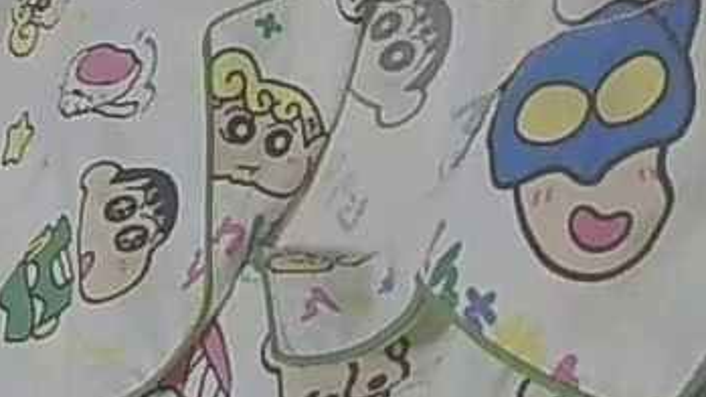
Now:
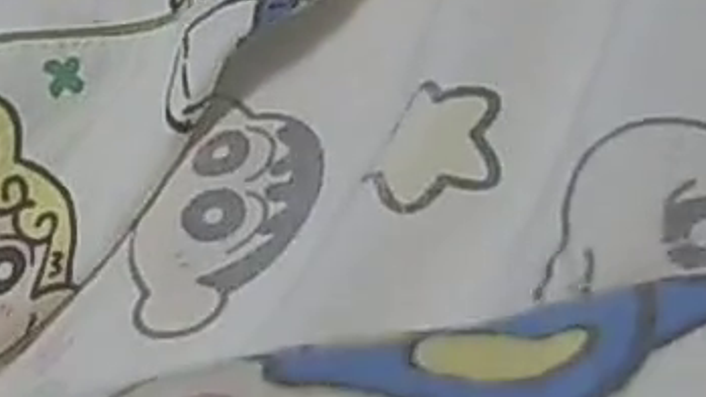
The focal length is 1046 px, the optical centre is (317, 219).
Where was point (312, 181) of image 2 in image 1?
[443, 14]
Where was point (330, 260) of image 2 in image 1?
[475, 37]
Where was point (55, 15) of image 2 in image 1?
[235, 2]
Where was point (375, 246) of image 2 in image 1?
[497, 15]
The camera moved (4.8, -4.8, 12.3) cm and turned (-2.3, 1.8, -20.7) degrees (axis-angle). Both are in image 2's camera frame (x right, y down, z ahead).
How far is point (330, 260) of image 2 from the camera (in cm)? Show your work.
In image 1: (475, 37)
Lens distortion: small
Without the rotation = (475, 37) rotated by (2.3, -1.8, 20.7) degrees = (505, 57)
Parallax in y = 57 - 260 = -203 px
Pixels from centre = 57 - 219 = -162 px
Depth = (focal length · move down - pixels from centre · move ahead) / parallax = (1046 · (-4.8) - (-162) · 12.3) / (-203) = (-5020.8 - (-1992.6)) / (-203) = -3028.2 / (-203) = 14.9 cm
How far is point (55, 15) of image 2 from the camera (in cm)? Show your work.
In image 1: (235, 2)
Lens distortion: small
Without the rotation = (235, 2) rotated by (2.3, -1.8, 20.7) degrees = (292, -63)
Parallax in x = 292 - 55 = 237 px
Pixels from centre = 292 - 317 = -25 px
Depth = (focal length · move right - pixels from centre · move ahead) / parallax = (1046 · 4.8 - (-25) · 12.3) / 237 = (5020.8 - (-307.5)) / 237 = 5328.3 / 237 = 22.5 cm
